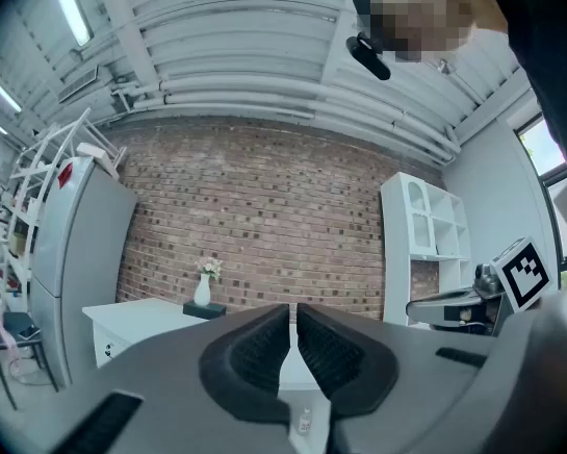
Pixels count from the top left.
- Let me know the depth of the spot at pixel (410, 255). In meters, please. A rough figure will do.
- The camera is 0.93 m from the spot at pixel (410, 255).
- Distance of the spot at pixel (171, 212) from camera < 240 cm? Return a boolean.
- True
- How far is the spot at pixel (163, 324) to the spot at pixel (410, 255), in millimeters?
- Roughly 1590 mm in a straight line.
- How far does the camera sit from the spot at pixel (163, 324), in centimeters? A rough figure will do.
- About 63 cm.
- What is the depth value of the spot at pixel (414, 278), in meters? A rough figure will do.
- Roughly 1.18 m.
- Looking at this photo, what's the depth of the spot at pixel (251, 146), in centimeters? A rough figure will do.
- I'd say 143 cm.
